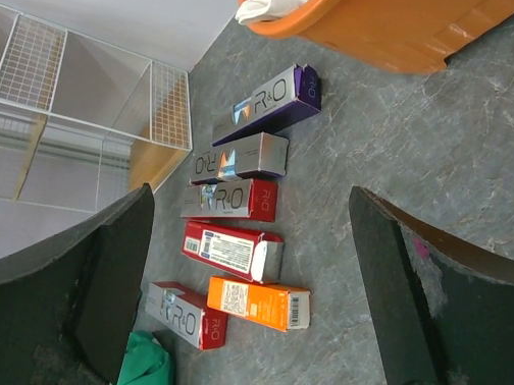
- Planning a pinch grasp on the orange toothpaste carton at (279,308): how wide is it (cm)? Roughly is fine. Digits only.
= 4
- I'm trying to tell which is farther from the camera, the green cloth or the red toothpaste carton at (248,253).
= green cloth
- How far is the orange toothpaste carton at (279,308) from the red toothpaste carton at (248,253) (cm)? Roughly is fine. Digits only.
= 8
